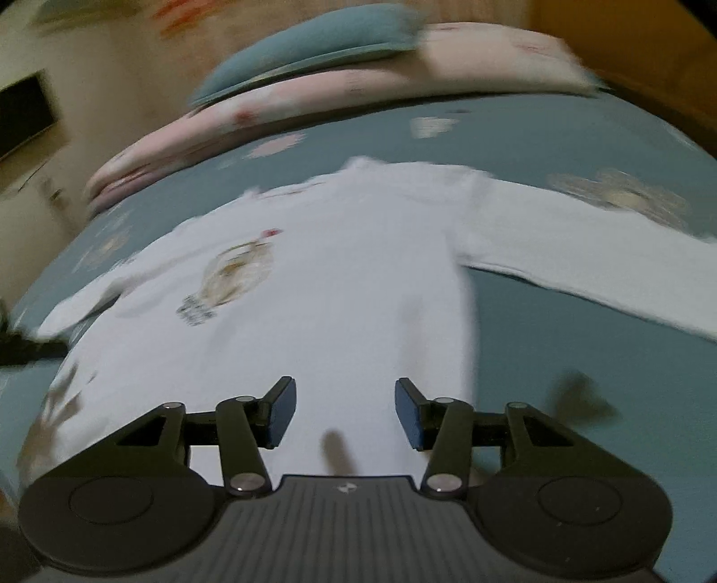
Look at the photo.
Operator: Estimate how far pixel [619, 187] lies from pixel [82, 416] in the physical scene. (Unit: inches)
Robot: My estimate is 24.0 inches.
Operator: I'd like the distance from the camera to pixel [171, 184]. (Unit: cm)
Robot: About 84.7 centimeters.
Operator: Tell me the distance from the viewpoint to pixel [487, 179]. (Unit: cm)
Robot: Its depth is about 31.4 centimeters.
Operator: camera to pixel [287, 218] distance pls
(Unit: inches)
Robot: Pixel [287, 218] sits about 14.7 inches away.
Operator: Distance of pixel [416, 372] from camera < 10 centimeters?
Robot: no
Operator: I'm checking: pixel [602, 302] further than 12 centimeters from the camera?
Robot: yes
